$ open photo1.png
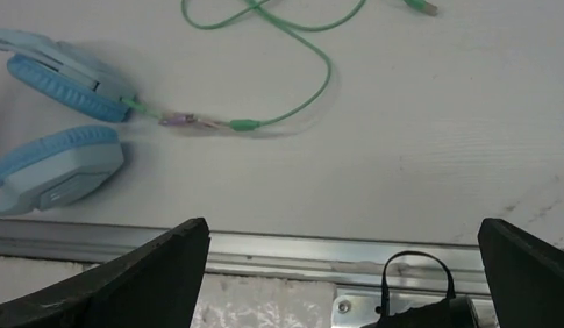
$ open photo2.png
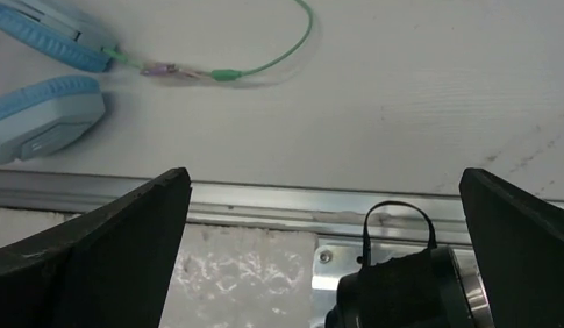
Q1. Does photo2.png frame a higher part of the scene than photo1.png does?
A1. No

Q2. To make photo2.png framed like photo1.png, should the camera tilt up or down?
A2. Up

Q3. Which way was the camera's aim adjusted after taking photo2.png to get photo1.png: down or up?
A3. Up

